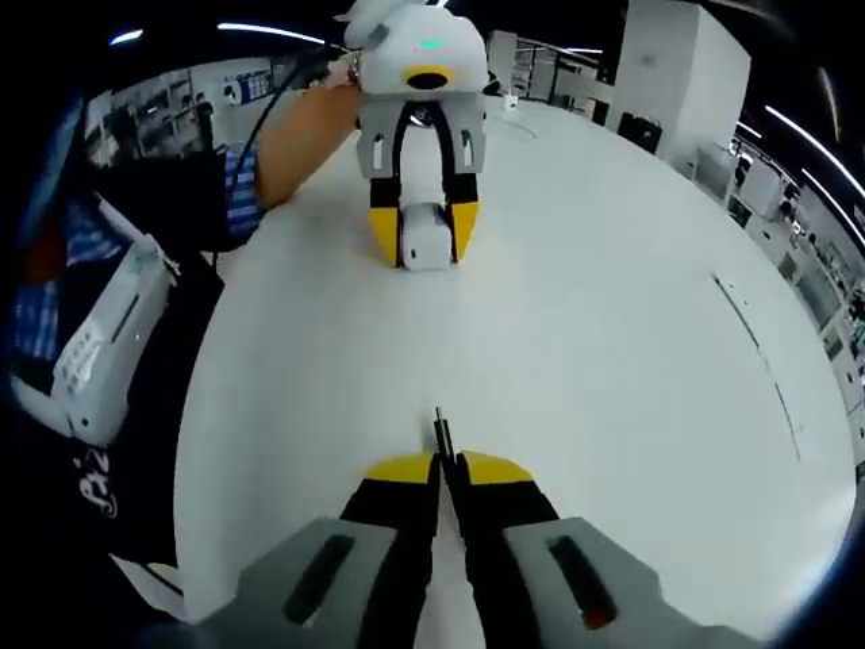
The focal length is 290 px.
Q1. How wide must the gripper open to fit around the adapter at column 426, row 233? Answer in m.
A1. around 0.037 m

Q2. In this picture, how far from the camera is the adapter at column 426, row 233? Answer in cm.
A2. around 19.8 cm

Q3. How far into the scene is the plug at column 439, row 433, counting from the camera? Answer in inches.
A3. around 5.1 in

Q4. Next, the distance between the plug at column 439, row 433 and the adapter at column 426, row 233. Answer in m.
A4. around 0.138 m

